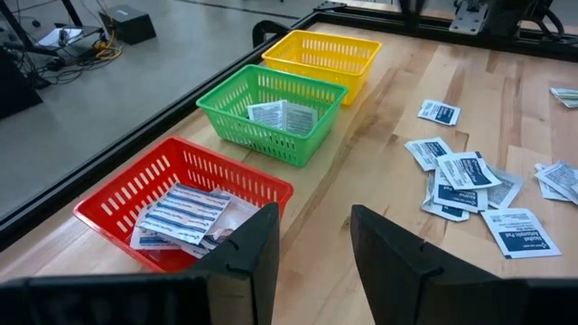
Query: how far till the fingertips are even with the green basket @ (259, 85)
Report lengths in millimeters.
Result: About 334 millimeters, forward only.
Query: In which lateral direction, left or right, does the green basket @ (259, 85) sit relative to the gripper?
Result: The green basket @ (259, 85)? left.
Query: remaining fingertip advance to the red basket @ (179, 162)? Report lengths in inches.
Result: Looks like 7.7 inches.
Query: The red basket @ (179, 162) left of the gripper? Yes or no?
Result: yes
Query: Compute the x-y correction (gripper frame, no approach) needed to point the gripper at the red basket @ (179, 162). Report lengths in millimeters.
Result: The gripper should go 130 millimeters left and 47 millimeters down.
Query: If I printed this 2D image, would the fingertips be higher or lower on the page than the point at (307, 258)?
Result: The fingertips are higher in the 2D image.
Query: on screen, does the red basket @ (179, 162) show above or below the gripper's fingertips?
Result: The red basket @ (179, 162) appears above the gripper's fingertips in the photo.
